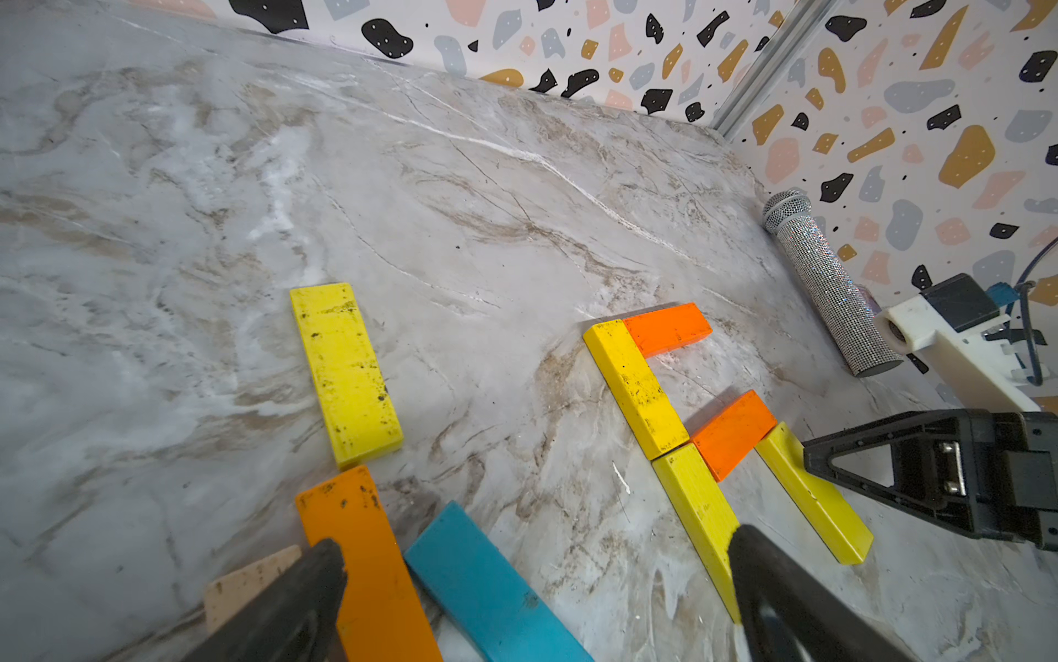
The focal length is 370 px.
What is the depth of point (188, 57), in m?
0.26
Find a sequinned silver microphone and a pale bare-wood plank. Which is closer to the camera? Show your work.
Sequinned silver microphone: at (830, 287), depth ≈ 40.0 cm
Pale bare-wood plank: at (246, 585), depth ≈ 12.9 cm
Compare the depths: 12.9 < 40.0
Closer to the camera: pale bare-wood plank
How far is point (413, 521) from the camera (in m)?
0.17
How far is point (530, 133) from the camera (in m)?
0.38
